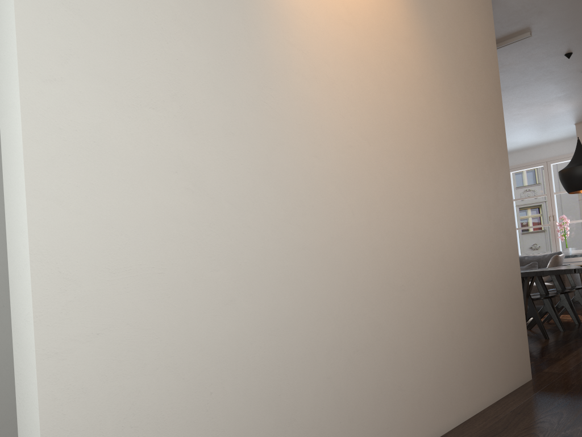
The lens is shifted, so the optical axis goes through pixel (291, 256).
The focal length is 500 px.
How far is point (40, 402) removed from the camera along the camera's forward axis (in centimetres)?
109

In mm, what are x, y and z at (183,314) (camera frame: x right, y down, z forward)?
(-294, 159, 1380)

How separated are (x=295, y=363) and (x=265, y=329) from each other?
0.18 m

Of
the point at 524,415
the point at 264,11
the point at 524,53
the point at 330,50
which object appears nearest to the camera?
the point at 264,11

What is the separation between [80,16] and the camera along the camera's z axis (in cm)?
124

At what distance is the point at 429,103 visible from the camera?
261 cm

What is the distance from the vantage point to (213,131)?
152 cm

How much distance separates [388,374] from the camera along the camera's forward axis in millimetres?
2092

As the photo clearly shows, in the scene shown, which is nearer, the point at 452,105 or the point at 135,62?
the point at 135,62

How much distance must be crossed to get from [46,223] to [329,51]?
52.9 inches

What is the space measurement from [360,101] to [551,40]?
11.6 ft

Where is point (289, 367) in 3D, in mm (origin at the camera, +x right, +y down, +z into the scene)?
(-5, 369, 1664)

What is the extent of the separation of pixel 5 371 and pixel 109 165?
116 cm

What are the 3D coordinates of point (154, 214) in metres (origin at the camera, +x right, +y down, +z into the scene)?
(-0.36, -0.11, 1.34)

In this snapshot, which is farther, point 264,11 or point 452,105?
point 452,105

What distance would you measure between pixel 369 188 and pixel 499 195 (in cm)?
151

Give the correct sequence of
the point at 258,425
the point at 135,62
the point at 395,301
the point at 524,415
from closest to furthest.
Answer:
the point at 135,62 < the point at 258,425 < the point at 395,301 < the point at 524,415

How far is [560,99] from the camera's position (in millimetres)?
6398

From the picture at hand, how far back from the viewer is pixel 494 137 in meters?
3.26

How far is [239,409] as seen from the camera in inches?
58.7

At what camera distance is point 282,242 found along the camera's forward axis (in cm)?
170

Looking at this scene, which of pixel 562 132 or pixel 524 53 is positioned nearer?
pixel 524 53

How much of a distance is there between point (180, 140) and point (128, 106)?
17 cm
